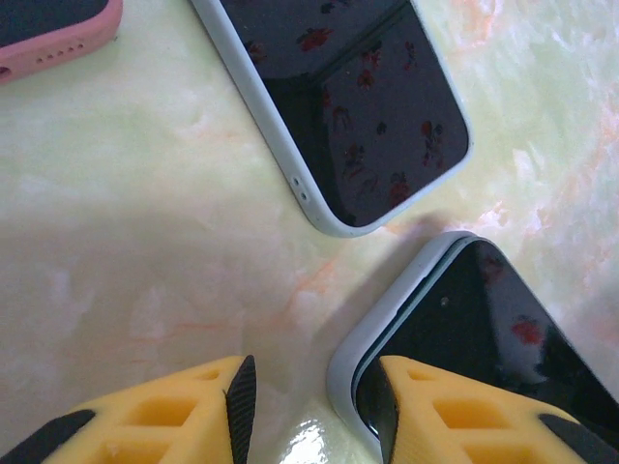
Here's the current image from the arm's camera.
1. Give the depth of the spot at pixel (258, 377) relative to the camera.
9.8 centimetres.
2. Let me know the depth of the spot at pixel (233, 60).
It's roughly 10.0 centimetres from the lens.
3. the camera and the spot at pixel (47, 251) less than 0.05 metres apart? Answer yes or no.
No
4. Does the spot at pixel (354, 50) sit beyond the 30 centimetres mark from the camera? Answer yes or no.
No
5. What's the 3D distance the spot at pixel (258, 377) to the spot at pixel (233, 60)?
It's about 8.3 centimetres.
